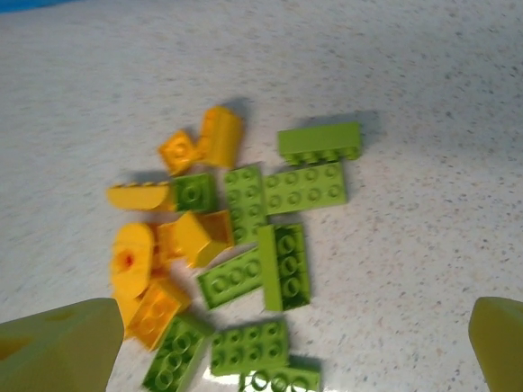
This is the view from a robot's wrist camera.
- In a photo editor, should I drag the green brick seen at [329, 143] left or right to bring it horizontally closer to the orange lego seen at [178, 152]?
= left
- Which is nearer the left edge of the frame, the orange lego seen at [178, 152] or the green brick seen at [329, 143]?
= the orange lego
